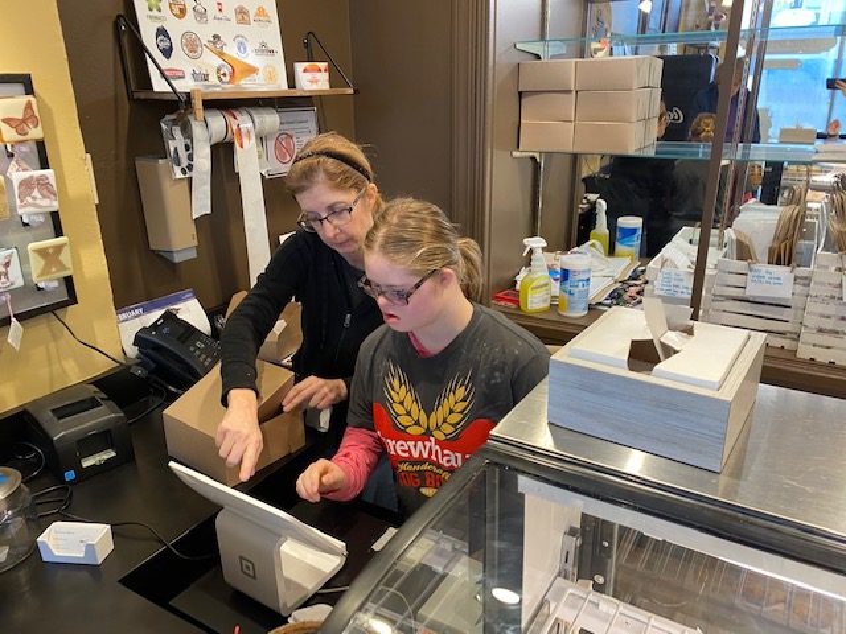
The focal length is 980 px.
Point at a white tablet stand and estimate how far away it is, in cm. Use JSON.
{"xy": [267, 547], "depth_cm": 136.9}
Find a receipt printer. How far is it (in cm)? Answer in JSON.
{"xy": [79, 432], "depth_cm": 166.3}
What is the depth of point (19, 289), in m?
1.74
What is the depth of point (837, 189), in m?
1.94
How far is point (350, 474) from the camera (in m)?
1.56
